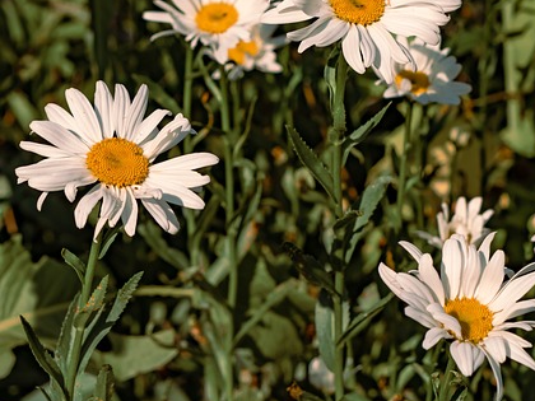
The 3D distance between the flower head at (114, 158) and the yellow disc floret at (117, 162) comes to 2 mm.
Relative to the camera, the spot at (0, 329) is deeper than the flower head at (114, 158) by 182 mm.
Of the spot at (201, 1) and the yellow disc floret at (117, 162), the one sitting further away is the spot at (201, 1).
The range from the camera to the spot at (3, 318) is 863 mm.
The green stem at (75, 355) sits 665 mm from the camera.
